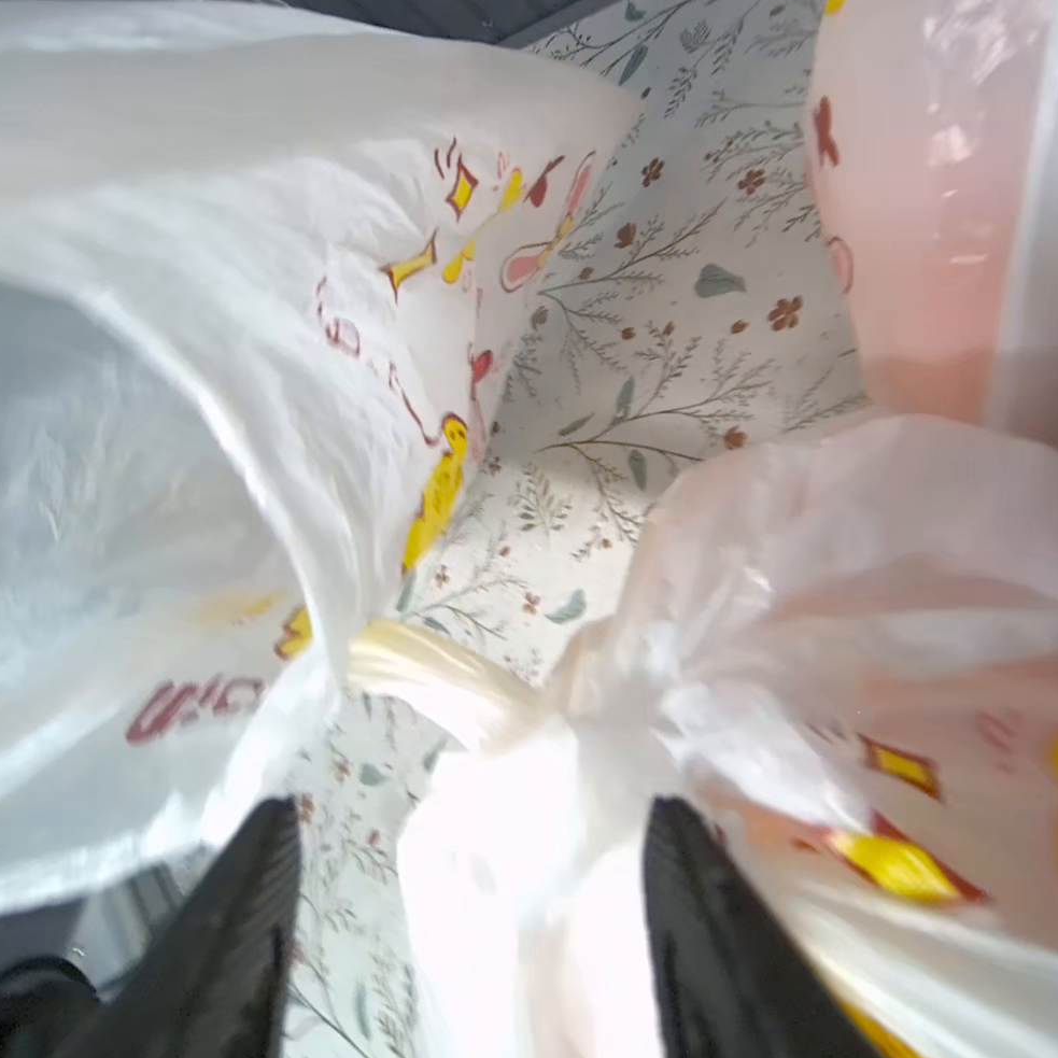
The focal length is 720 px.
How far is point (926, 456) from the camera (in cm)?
16.4
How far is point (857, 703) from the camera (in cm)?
14.1
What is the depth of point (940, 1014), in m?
0.107
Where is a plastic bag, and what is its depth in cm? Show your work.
Position in the image: (987, 701)
Opposite edges: (874, 415), (881, 1026)
Span in pixels = sqrt((881 - 874)^2 + (1026 - 415)^2) = 611 px
Physical span: about 11.4 cm
Depth = focal length * physical span / span in pixels = 720 * 11.4 / 611 = 13.4 cm
